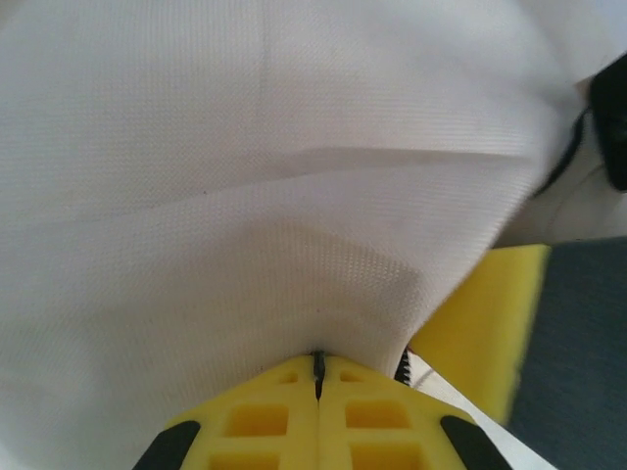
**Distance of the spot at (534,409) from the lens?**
7.2 centimeters

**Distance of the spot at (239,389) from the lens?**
7.4 centimeters

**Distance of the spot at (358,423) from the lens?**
7.1 centimeters

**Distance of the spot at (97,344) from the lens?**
10.4 centimeters

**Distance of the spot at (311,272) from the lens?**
9.8 centimeters

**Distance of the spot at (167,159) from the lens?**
10.8 centimeters

